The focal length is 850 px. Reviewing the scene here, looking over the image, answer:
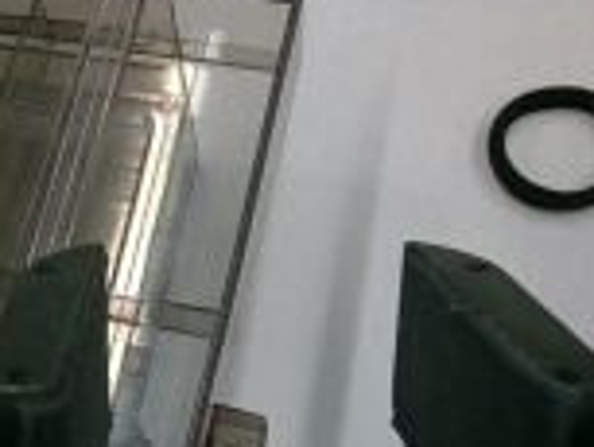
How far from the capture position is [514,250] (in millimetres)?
275

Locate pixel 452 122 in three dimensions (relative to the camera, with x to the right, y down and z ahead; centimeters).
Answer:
(5.1, -3.4, 29.6)

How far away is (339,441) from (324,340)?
0.102 feet

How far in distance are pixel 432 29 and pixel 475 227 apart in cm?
7.9

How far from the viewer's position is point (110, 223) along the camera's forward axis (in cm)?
19.5

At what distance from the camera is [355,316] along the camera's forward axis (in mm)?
264

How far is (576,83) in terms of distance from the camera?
30.4 cm

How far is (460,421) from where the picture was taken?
0.288 ft

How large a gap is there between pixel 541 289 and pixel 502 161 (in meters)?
0.044

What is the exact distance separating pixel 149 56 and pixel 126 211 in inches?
1.50

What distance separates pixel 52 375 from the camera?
2.93 inches

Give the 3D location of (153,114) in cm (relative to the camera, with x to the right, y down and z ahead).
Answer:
(-3.7, -2.8, 21.6)

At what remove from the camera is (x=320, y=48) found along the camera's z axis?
30.9 cm

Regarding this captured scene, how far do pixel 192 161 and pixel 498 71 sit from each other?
11.2 cm

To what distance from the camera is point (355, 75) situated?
304 mm

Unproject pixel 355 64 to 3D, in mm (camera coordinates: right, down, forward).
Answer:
(19, -56, 307)

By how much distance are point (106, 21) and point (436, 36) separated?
0.157 metres

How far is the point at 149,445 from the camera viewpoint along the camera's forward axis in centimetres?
24.3
